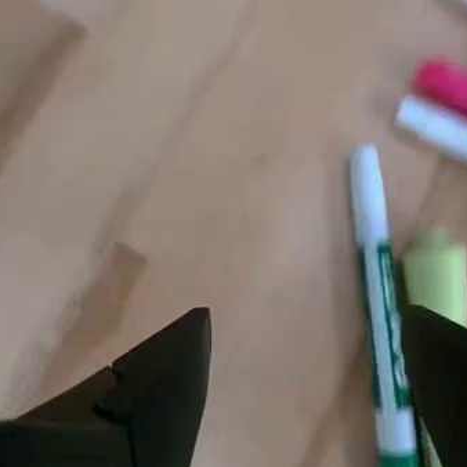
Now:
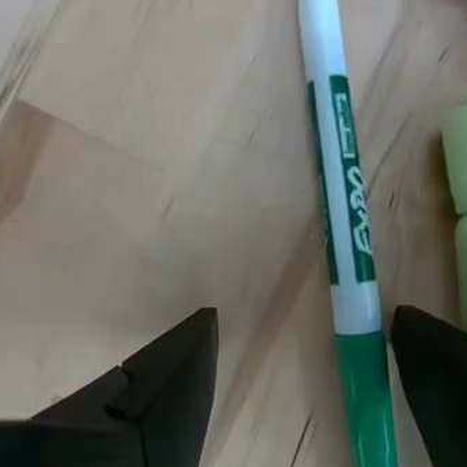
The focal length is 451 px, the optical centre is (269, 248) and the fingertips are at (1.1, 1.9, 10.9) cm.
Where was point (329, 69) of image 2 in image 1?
[376, 238]
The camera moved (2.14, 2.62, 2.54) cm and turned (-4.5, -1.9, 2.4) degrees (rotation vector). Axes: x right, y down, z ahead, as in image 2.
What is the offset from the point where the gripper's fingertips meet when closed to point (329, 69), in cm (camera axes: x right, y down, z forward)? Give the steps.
Match in image 1: (376, 238)
Lens distortion: small
With the camera's turn undone = (376, 238) rotated by (4.5, 1.9, -2.4) degrees = (391, 197)
Shift in y = 197 - 69 = 128 px
Pixels from centre = 197 - 248 = -51 px
Depth = (focal length * move down - pixels from centre * move ahead) / shift = (451 * 2.62 - (-51) * 2.54) / 128 = (1181.62 - (-129.54)) / 128 = 1311.16 / 128 = 10.2 cm
Right of the camera = (x - centre x) * depth / focal length = (329 - 269) * 10.2 / 451 = 1.4 cm
Down from the camera = (y - centre y) * depth / focal length = (69 - 248) * 10.2 / 451 = -4.0 cm
From the fingertips = (right, down, depth) - fingertips = (1.4, -4.0, 10.2) - (1.1, 1.9, 10.9) = (0.3, -5.9, -0.7) cm
Is that point where the fingertips would close? no
